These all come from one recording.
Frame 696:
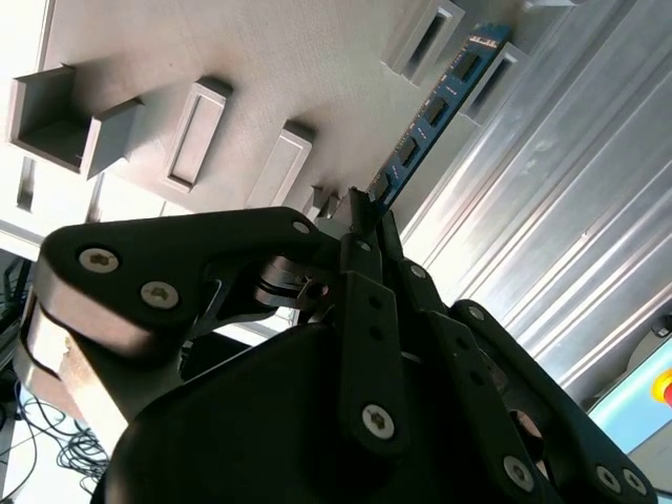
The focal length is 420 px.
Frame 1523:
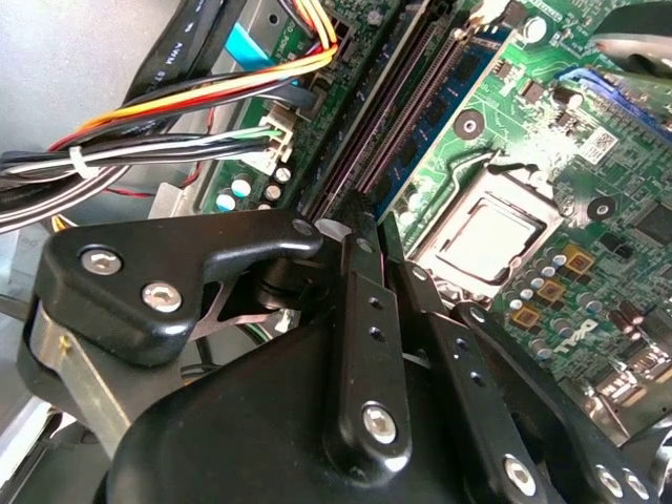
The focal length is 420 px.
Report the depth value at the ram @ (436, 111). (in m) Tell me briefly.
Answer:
Looks like 0.149 meters.
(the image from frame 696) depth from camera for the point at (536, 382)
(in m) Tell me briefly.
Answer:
Roughly 0.104 meters from the viewpoint.
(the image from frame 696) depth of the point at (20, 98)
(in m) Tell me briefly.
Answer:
Estimated at 0.178 meters.
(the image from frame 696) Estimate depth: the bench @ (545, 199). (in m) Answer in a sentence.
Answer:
That's 0.247 meters.
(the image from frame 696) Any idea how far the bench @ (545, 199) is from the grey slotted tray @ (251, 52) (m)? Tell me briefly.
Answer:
About 0.185 meters apart.
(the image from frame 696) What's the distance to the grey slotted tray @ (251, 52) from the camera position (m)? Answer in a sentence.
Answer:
That's 0.202 meters.
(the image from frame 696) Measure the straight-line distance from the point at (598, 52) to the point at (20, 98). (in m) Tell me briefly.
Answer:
Estimated: 0.271 meters.
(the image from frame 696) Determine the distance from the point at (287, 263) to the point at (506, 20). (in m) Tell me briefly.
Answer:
approx 0.167 meters
